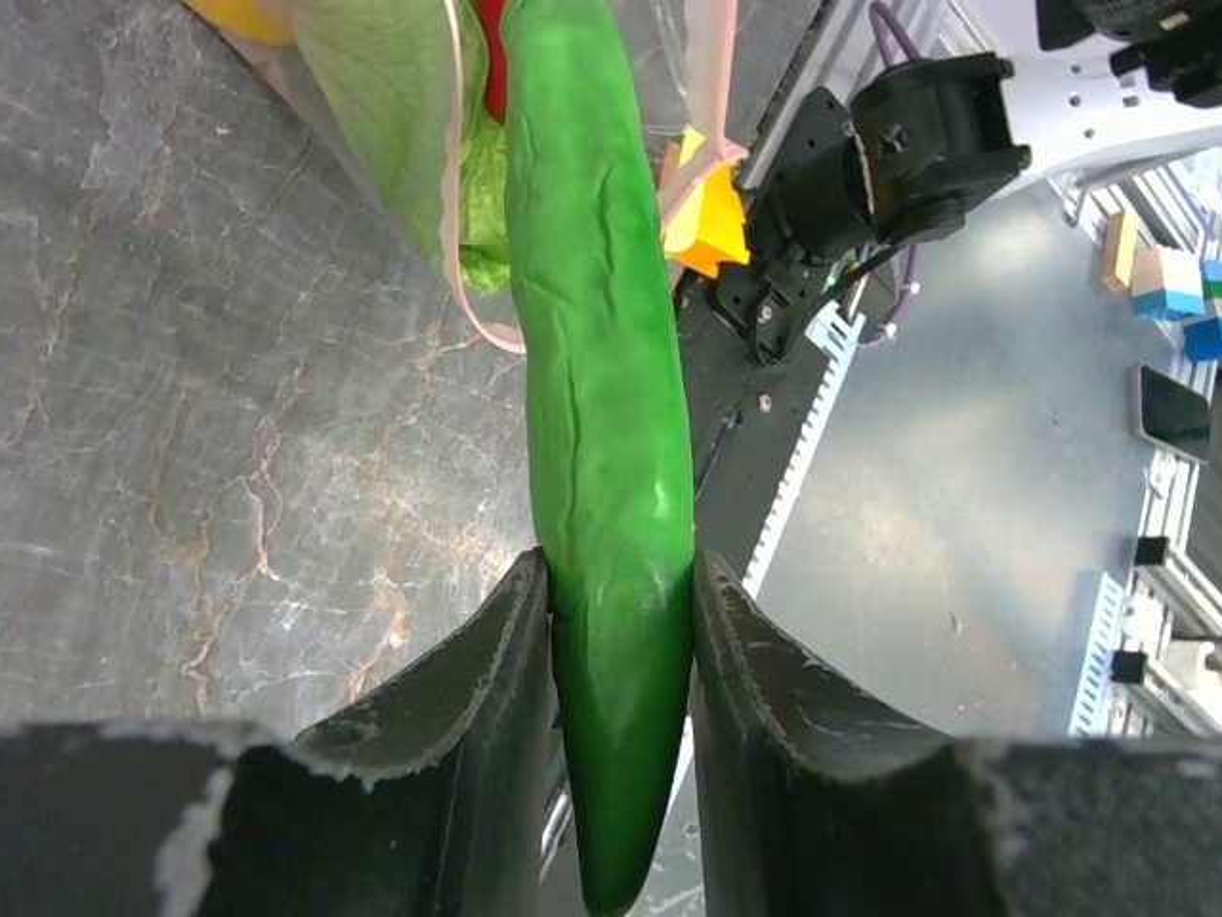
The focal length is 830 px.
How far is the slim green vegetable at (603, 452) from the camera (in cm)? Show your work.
Real span ≈ 2.7 cm
Edge pixels: (530, 459), (687, 445)
Span in pixels = √((687 - 530)² + (459 - 445)²) = 158 px
Depth = focal length · real span / span in pixels = 830 · 2.7 / 158 = 14.2 cm
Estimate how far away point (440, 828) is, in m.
0.05
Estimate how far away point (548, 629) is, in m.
0.13
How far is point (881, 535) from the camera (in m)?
0.55
